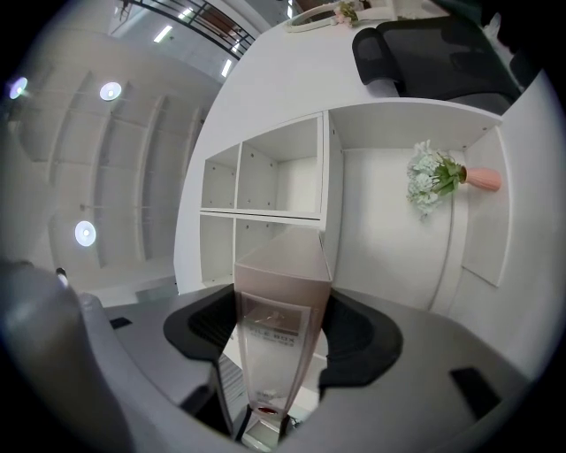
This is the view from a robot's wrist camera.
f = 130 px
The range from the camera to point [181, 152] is 344.4 centimetres.
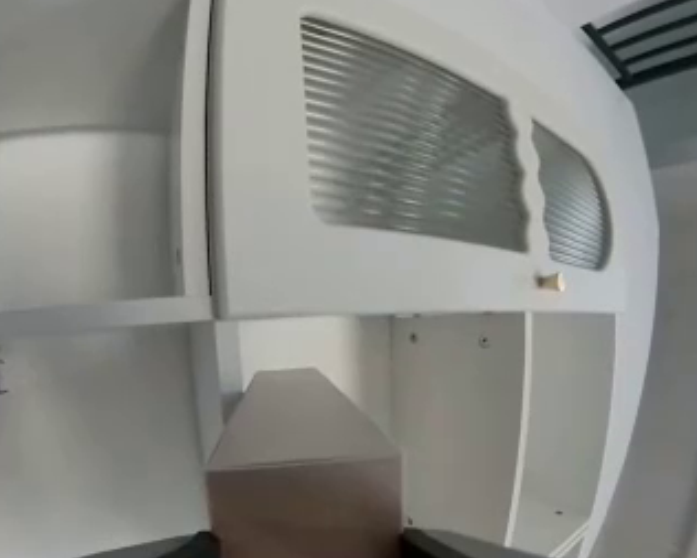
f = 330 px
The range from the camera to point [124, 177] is 40.2 centimetres.
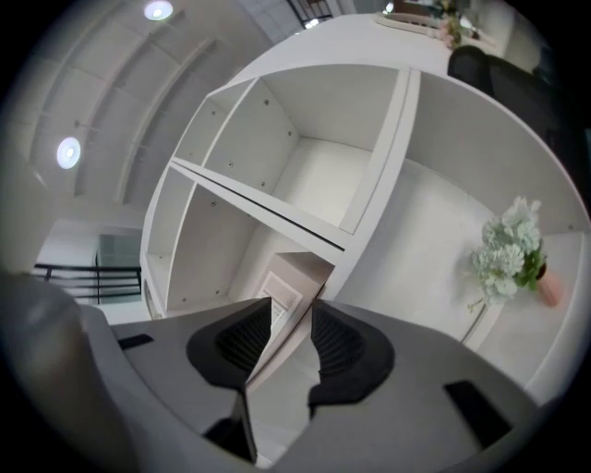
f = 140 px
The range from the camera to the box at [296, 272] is 12.9 centimetres.
